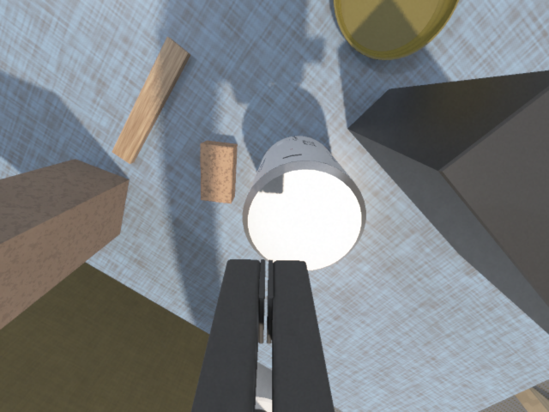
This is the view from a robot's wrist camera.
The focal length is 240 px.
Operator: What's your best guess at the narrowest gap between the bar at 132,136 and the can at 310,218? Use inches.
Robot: 3.9 inches.
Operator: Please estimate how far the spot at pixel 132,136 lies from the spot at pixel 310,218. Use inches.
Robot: 7.6 inches.
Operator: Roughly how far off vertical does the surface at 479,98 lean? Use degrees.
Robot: 0°.
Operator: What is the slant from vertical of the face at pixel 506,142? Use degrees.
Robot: 90°.
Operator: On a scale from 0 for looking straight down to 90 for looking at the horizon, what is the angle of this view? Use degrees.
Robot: 23°.
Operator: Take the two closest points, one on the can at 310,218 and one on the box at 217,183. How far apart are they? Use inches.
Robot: 0.9 inches.
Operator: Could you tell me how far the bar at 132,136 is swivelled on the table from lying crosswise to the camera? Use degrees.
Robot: 52°.
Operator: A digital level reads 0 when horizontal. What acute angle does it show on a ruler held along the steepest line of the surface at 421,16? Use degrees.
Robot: 0°.
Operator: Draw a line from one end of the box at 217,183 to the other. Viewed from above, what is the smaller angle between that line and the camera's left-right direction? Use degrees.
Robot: 84°.
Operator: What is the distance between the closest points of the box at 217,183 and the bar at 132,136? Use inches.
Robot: 1.9 inches.
